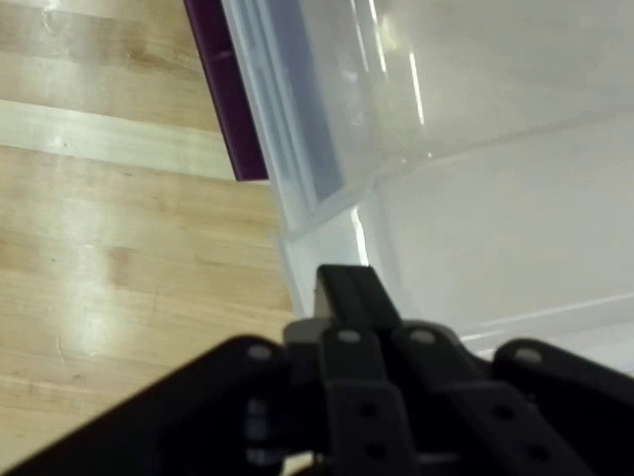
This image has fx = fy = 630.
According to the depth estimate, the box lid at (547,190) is 38 centimeters from the camera.
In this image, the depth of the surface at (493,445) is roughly 9 centimeters.
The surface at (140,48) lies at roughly 34 centimeters from the camera.
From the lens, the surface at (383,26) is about 34 centimeters away.
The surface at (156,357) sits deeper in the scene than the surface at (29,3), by 8 centimeters.
